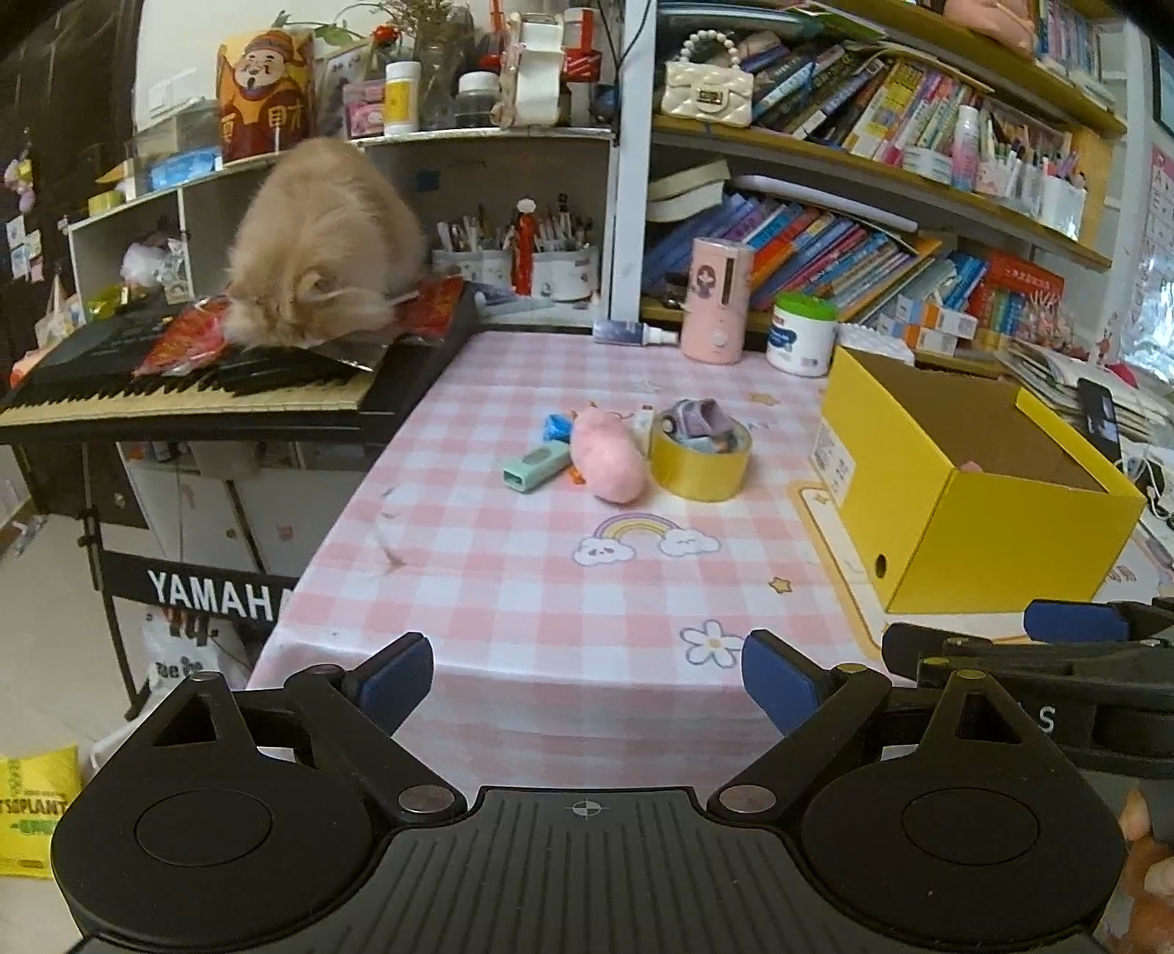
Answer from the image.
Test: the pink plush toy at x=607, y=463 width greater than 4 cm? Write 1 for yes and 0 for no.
1
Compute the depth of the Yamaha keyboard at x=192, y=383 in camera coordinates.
Roughly 58.1 cm.
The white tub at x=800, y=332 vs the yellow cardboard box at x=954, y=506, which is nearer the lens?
It's the yellow cardboard box.
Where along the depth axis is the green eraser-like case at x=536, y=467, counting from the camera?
The depth is 43.7 cm.
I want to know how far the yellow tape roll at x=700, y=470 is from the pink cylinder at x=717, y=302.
They're about 34.2 cm apart.
